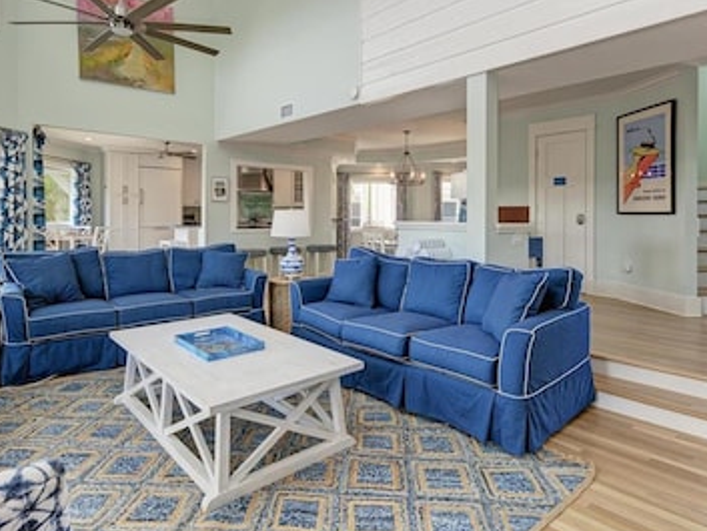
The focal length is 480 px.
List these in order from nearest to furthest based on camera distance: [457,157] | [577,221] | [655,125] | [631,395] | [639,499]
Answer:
[639,499] < [631,395] < [655,125] < [577,221] < [457,157]

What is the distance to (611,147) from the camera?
17.4 ft

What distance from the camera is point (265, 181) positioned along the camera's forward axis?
698 cm

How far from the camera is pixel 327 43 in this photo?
4727 mm

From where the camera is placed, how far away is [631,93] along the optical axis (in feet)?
16.5

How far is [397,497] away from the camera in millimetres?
2263

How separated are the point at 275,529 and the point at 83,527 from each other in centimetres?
77

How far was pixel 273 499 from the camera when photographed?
7.31 ft

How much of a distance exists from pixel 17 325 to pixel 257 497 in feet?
8.07

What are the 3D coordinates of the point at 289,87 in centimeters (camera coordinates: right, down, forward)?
(-72, -202, 515)

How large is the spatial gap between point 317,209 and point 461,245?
3.45m

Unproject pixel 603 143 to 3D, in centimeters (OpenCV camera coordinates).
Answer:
(282, -142, 539)

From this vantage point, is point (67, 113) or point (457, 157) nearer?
point (67, 113)

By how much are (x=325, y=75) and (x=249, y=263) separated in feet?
10.2

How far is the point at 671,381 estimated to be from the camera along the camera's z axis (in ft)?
10.1

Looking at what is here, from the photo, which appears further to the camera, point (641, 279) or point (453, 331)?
point (641, 279)

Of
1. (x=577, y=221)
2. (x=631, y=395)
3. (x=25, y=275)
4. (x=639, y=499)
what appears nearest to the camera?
(x=639, y=499)

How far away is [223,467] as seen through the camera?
217 cm

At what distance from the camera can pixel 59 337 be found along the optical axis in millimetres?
3631

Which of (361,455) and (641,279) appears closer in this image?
(361,455)

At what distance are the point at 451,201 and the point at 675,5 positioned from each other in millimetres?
7022

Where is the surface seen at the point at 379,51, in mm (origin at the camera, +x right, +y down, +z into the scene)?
(235, -1993, 4227)

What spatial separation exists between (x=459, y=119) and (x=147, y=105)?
3988mm
